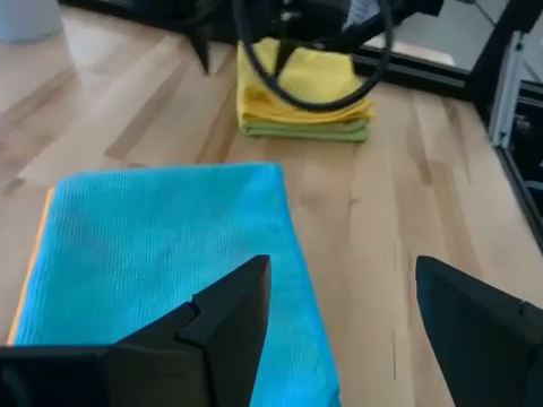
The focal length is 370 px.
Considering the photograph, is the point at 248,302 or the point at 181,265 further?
the point at 181,265

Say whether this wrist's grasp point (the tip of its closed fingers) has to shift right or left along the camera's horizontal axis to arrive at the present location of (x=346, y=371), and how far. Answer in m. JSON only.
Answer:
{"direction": "right", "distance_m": 0.025}

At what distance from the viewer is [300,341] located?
192 millimetres

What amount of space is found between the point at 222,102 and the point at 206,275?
0.819 feet

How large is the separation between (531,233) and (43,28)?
0.58 m

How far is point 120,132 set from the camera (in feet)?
1.17

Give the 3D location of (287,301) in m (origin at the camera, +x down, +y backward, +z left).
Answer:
(0.056, -0.209, -0.010)

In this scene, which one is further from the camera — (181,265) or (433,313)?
(181,265)

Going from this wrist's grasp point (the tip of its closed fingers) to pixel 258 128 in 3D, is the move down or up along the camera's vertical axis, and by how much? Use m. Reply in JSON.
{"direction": "up", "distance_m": 0.098}

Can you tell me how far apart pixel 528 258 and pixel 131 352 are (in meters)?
0.36

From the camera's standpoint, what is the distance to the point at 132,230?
235 millimetres

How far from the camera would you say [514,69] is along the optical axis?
17.21 inches

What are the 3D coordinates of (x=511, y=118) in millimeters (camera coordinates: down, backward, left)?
(-110, -436, -306)

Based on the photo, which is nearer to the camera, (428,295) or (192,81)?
(428,295)

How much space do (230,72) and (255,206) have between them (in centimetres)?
26.8

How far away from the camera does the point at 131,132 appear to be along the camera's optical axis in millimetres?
357

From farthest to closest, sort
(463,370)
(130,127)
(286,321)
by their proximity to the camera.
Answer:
(130,127), (286,321), (463,370)

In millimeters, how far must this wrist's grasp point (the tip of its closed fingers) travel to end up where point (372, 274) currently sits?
181

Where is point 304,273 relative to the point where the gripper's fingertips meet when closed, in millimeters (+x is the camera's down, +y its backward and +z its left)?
(22, -116, 1)

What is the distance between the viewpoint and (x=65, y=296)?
0.637 feet

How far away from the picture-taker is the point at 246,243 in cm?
23.9

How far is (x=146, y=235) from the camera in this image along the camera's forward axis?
235 mm

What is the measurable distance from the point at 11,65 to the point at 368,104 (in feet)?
1.23

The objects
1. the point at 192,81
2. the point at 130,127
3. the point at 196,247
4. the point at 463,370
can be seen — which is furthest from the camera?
the point at 192,81

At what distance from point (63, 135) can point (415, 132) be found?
0.37 meters

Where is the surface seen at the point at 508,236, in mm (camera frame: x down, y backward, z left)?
(32, -323, -224)

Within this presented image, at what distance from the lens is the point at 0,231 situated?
0.872 feet
